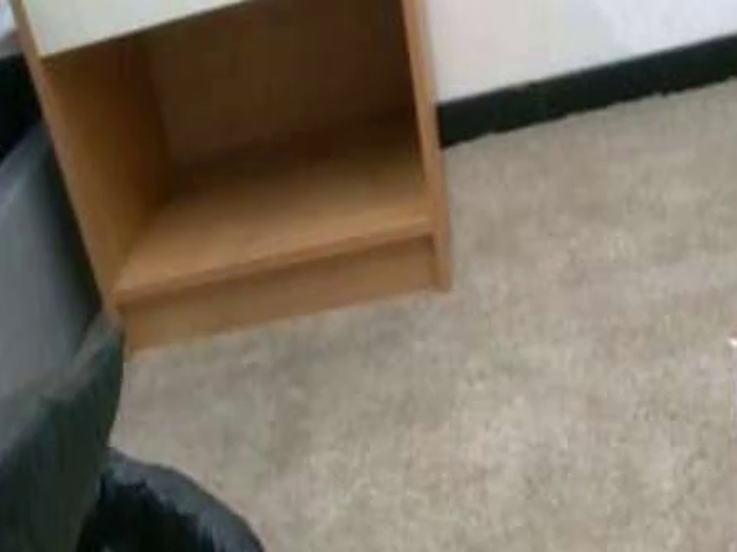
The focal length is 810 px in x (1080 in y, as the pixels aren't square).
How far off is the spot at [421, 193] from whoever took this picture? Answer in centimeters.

91.7 cm

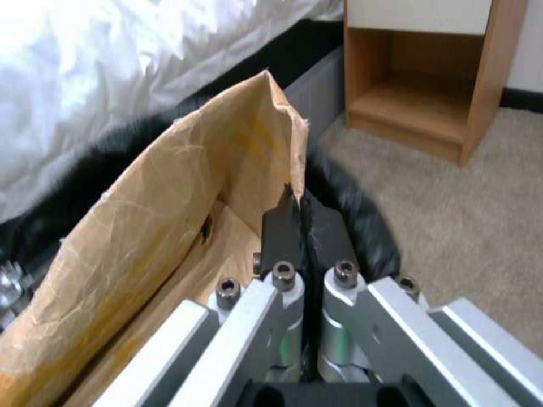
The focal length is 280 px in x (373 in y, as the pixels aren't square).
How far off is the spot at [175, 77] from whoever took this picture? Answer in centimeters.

57.3 cm

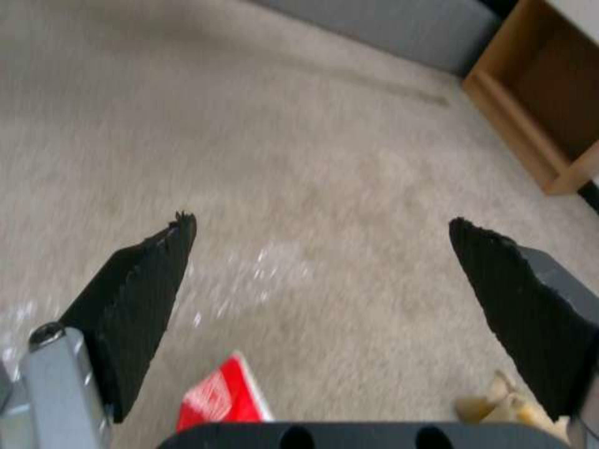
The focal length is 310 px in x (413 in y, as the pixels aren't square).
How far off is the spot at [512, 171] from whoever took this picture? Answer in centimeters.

80.3 cm

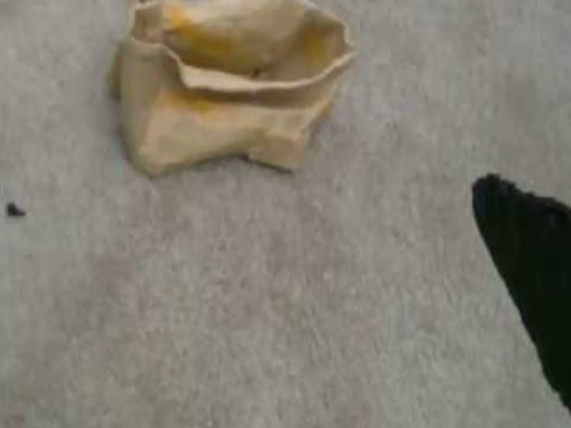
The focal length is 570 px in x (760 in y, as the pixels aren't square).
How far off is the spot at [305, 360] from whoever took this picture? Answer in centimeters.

36.6 cm

